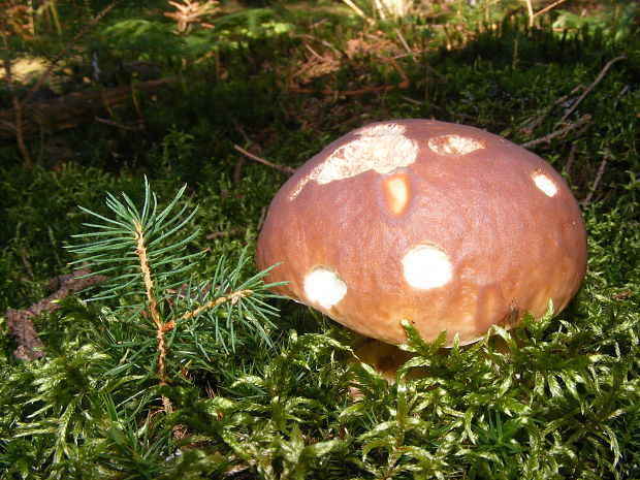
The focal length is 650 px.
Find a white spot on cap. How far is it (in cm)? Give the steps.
Position in the image: (364, 156)
Endpoints: (289, 195), (413, 140)
Size in pixels = sqrt((413 - 289)**2 + (195 - 140)**2) = 136 px
Actual size ~ 5.1 cm
Distance = focal length * actual size / size in pixels = 650 * 5.1 / 136 = 24.4 cm
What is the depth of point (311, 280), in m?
0.234
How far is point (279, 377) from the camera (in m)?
0.240
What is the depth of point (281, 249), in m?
0.242
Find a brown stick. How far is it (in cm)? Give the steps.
Position in the image: (154, 310)
Endpoints: (135, 221), (170, 411)
Size in pixels = sqrt((170 - 135)**2 + (411 - 221)**2) = 193 px
Actual size ~ 6.1 cm
Distance = focal length * actual size / size in pixels = 650 * 6.1 / 193 = 20.5 cm
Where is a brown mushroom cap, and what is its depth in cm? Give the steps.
Position in the image: (424, 231)
Endpoints: (263, 228), (585, 237)
Size in pixels = sqrt((585 - 263)**2 + (237 - 228)**2) = 322 px
Actual size ~ 11.1 cm
Distance = focal length * actual size / size in pixels = 650 * 11.1 / 322 = 22.4 cm
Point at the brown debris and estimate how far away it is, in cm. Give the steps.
Position in the image: (37, 309)
Endpoints: (13, 355), (86, 267)
Size in pixels = sqrt((86 - 13)**2 + (355 - 267)**2) = 114 px
Actual size ~ 5.3 cm
Distance = focal length * actual size / size in pixels = 650 * 5.3 / 114 = 30.2 cm
